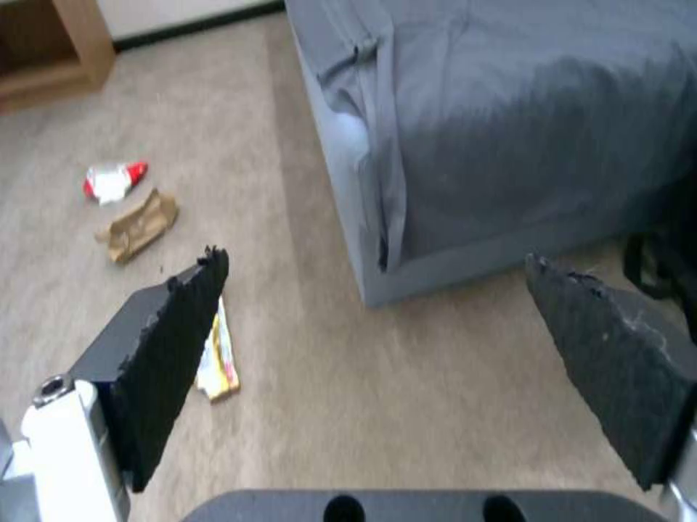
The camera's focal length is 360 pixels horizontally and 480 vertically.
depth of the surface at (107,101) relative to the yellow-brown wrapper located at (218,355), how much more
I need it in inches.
28.3 inches
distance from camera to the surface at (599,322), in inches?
3.6 inches
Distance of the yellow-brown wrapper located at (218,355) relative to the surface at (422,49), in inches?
20.1 inches
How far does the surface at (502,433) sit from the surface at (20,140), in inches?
64.7 inches
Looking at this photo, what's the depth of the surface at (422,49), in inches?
19.4 inches
